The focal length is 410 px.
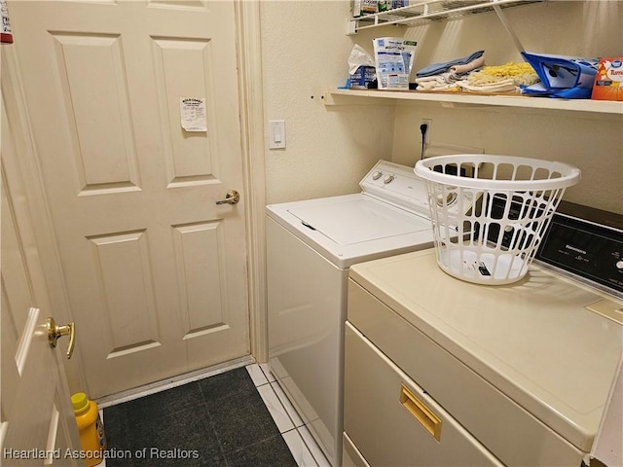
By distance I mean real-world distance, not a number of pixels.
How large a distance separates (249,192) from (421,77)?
35.2 inches

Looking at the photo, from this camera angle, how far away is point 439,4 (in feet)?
5.07

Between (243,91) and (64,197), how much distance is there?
2.79 feet

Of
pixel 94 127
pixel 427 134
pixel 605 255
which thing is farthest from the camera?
pixel 427 134

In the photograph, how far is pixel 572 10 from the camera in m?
1.30

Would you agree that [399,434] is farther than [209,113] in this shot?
No

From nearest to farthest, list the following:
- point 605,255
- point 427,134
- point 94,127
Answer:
point 605,255
point 94,127
point 427,134

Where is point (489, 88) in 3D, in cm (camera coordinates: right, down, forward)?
(55, -45, 128)

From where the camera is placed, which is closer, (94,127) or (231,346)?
(94,127)

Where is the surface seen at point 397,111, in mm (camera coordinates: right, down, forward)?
(447, -634, 2152)

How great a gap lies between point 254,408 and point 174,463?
42 centimetres

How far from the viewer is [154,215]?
183cm

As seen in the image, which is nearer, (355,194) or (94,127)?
(94,127)

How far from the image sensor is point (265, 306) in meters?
2.15

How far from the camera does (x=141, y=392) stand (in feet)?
6.64

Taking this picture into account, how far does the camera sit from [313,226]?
1641mm

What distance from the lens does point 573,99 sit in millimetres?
1016

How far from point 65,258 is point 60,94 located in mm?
651

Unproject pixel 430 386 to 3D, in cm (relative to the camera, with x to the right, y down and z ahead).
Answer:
(30, 39, 105)

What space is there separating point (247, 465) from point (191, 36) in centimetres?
174

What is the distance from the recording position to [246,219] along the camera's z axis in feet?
6.61

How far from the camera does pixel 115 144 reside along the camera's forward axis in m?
1.68

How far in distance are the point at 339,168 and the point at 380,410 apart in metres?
1.20
